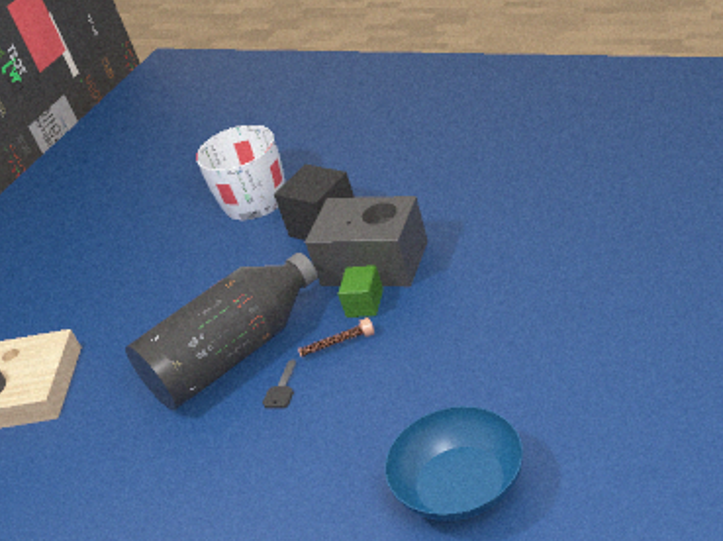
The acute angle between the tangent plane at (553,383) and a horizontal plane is 0°.
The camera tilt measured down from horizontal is 37°.
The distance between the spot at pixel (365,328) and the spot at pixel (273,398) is 10.1 cm.
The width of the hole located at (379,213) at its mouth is 3.3 cm.
